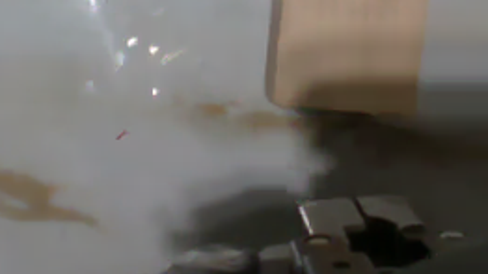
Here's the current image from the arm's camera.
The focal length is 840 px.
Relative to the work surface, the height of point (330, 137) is 0 cm.
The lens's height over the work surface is 32 cm.
